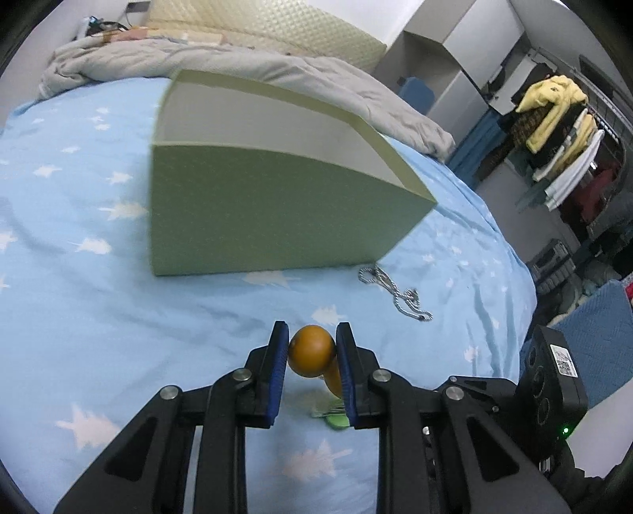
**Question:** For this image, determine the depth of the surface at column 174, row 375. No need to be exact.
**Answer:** 0.13 metres

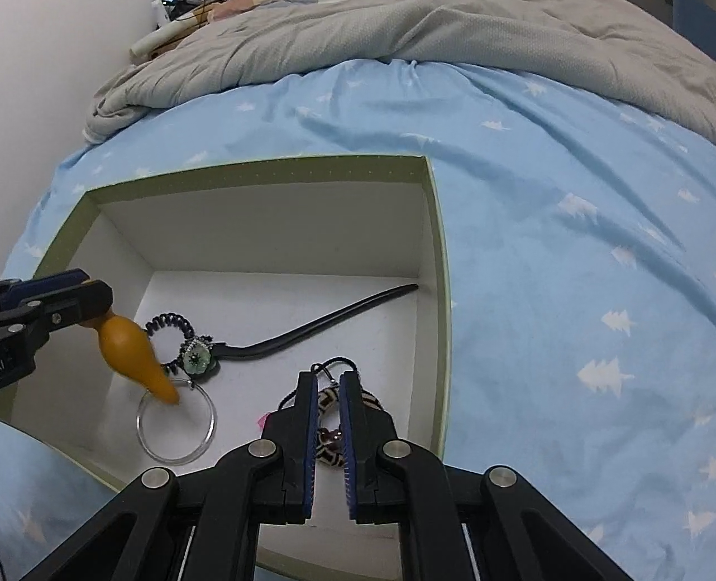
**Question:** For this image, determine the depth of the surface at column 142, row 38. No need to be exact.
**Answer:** 0.99 metres

